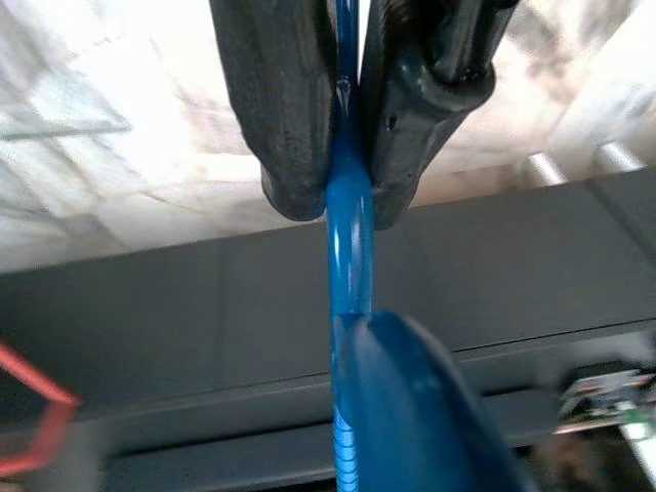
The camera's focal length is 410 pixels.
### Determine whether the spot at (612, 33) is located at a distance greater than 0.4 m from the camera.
Yep

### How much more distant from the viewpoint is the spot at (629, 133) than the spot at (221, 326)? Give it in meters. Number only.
0.38

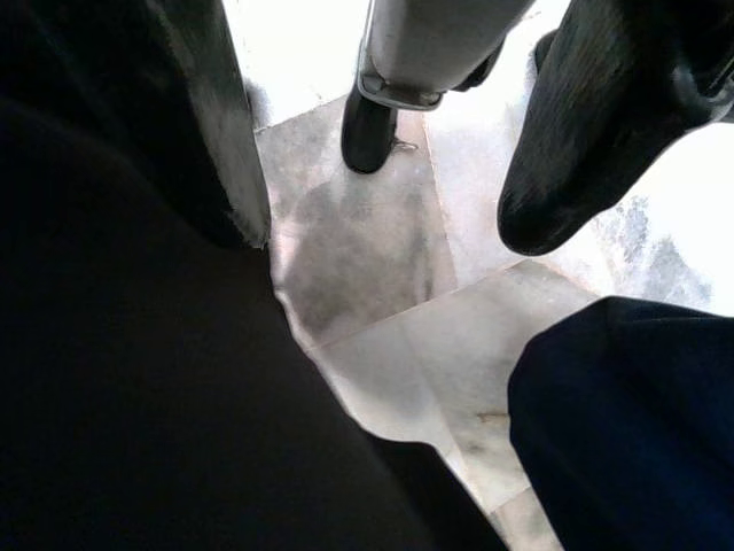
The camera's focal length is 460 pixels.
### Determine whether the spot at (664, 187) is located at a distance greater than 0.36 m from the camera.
Yep

